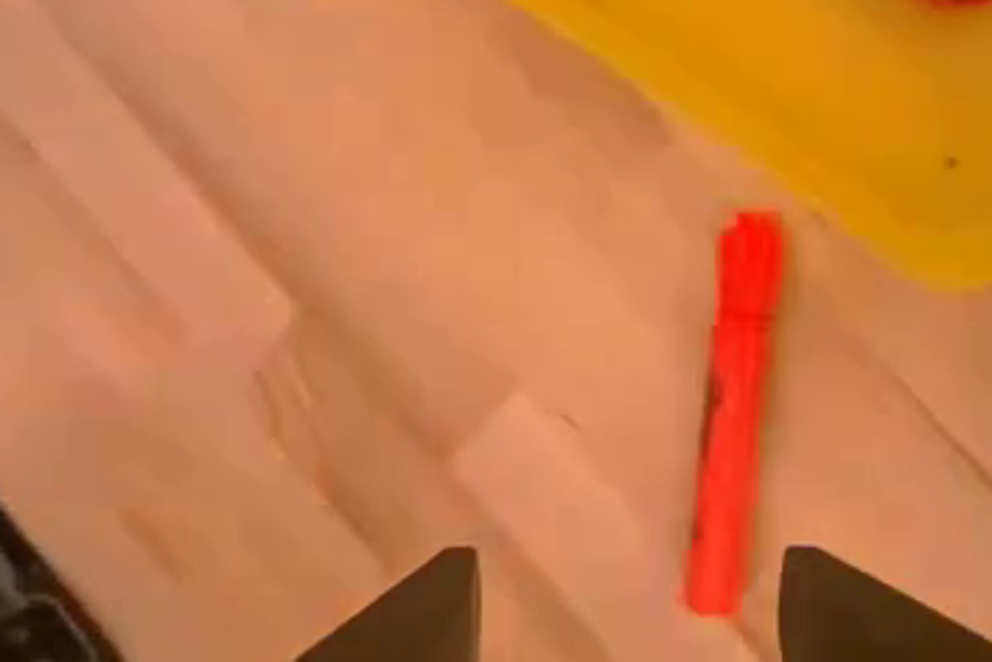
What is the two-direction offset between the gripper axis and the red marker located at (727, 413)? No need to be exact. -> Right 4 cm and down 3 cm
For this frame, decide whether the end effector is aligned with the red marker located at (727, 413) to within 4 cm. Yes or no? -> No
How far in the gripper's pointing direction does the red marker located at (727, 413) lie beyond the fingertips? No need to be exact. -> 16 cm
